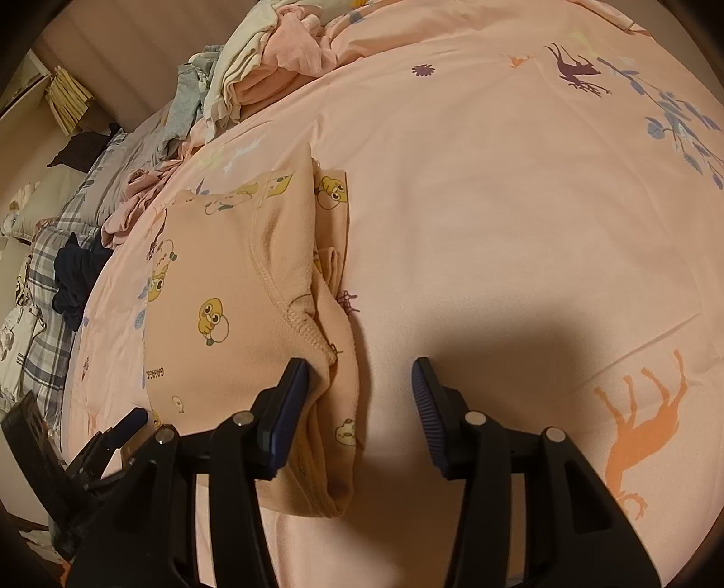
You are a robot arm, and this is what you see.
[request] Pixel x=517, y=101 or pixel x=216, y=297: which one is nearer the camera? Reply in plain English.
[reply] Pixel x=216, y=297, by the look of it.
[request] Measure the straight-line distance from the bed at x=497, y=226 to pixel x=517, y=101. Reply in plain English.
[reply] ~14.5 cm
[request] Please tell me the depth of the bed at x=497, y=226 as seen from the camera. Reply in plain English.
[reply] The bed at x=497, y=226 sits about 13.2 cm away.
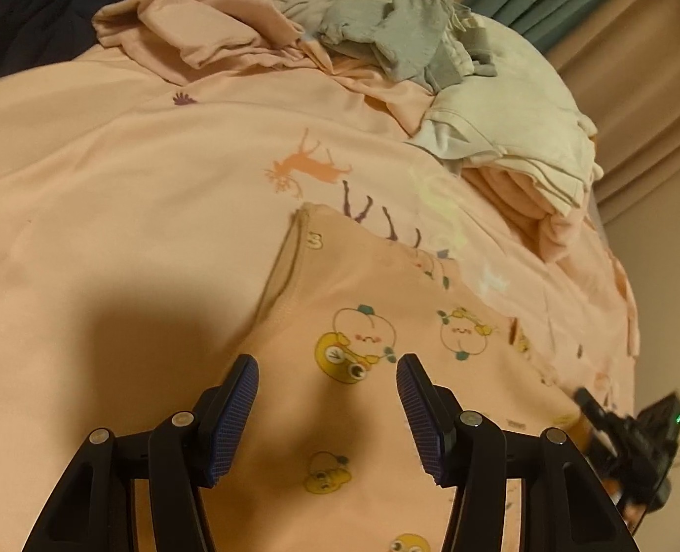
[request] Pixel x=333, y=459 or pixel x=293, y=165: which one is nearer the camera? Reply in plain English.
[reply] Pixel x=333, y=459, by the look of it.
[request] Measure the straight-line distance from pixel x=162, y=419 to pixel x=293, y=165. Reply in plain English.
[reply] ~19.6 cm
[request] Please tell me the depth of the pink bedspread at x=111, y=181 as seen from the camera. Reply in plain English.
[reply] The pink bedspread at x=111, y=181 sits about 14.2 cm away.
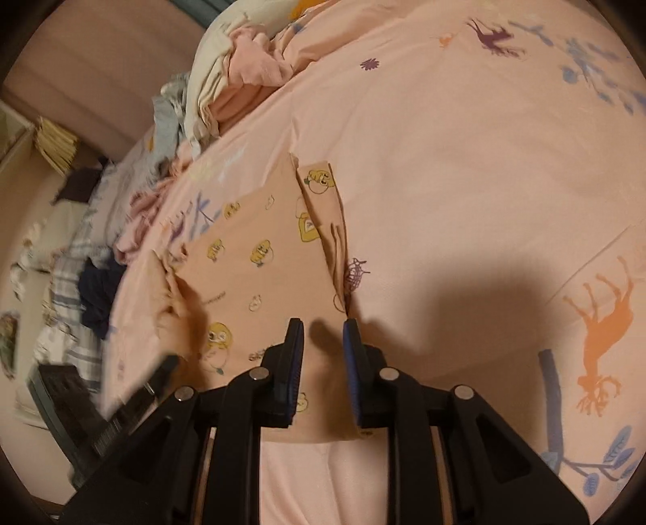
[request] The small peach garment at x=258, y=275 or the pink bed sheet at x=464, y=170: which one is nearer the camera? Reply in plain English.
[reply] The pink bed sheet, by the look of it.
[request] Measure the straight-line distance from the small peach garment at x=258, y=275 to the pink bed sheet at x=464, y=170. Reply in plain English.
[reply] ~17.3 cm
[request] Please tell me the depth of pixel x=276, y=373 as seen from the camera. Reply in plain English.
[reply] Pixel x=276, y=373 sits about 8.2 cm away.
